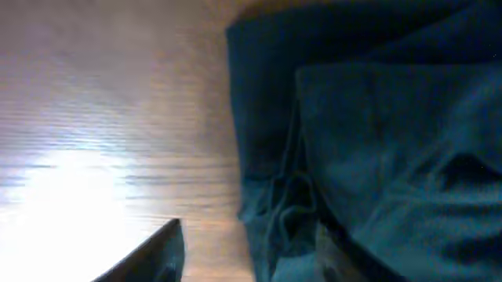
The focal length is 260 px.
**What's the lateral misalignment of the T-shirt @ [376, 134] relative to the jaws? Use inches.**
Around 2.4 inches to the right.

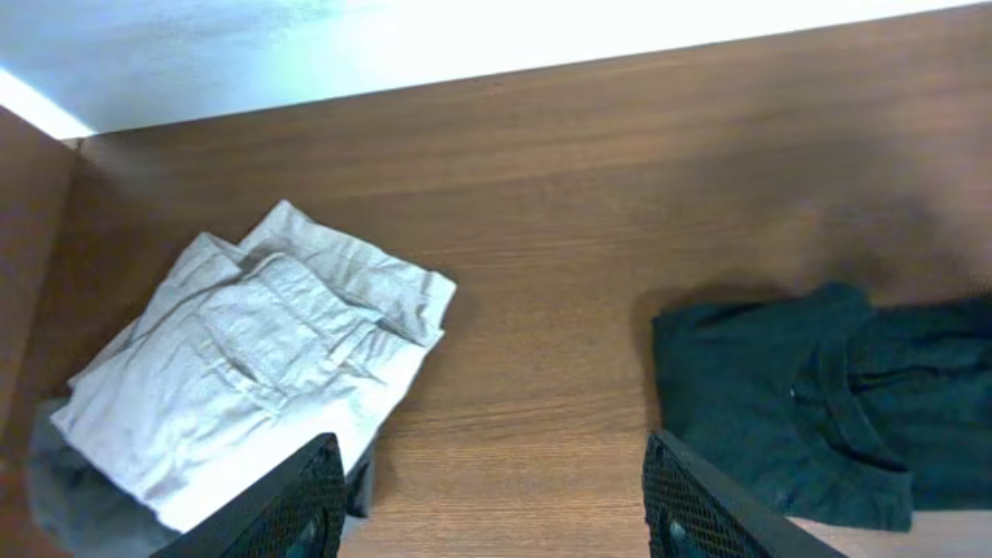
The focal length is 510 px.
**What's the lateral misalignment of the beige trousers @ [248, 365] relative to the jaws? Use inches.**
Around 8.4 inches to the left.

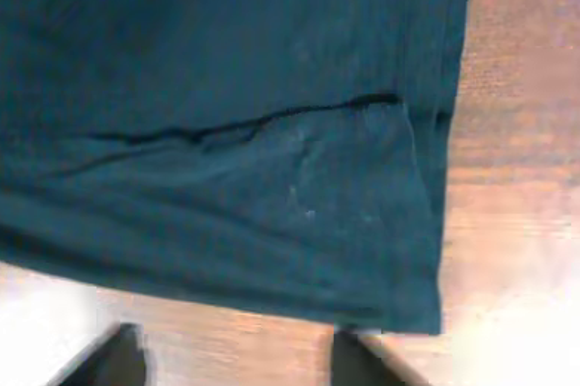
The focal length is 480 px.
**What's the lateral misalignment of the shirt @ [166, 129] relative to the jaws? Use inches.**
Around 1.9 inches to the left.

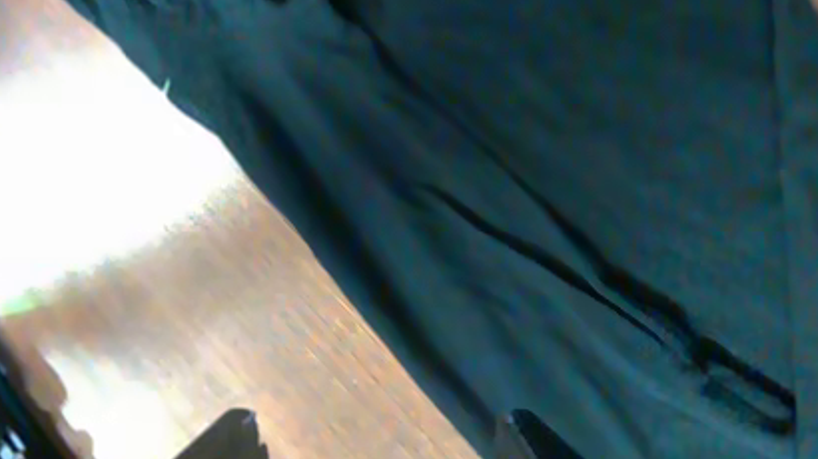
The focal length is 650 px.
**What's the lateral misalignment of the shirt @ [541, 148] relative to the jaws? Use inches.**
Around 2.9 inches to the right.

